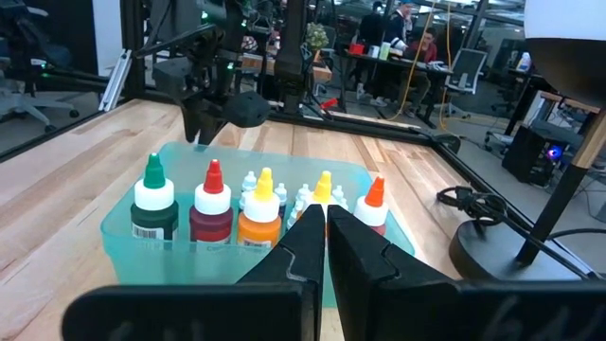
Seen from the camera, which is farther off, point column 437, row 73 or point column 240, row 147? Point column 437, row 73
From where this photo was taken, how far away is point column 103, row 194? 1.2 ft
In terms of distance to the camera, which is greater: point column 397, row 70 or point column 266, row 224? Point column 397, row 70
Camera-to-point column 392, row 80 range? 11.9 ft
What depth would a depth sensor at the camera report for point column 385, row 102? 12.4 ft
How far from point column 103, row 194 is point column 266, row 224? 0.8 ft
